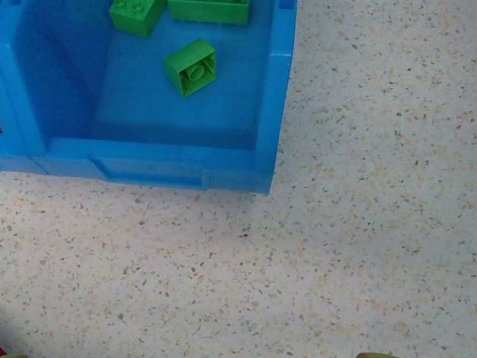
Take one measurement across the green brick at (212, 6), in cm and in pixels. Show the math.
True size ~ 6.5 cm
Edges: (168, 6), (249, 6)
Size in the image = 249 - 168 = 81 px
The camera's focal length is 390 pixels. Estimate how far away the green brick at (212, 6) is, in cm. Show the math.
Depth = focal length * true size / size in the image = 390 * 6.5 / 81 = 31.3 cm
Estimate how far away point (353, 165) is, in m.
0.28
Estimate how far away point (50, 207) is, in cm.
29.4
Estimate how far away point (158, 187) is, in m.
0.29
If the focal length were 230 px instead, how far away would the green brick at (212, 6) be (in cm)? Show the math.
Depth = focal length * true size / size in the image = 230 * 6.5 / 81 = 18.5 cm
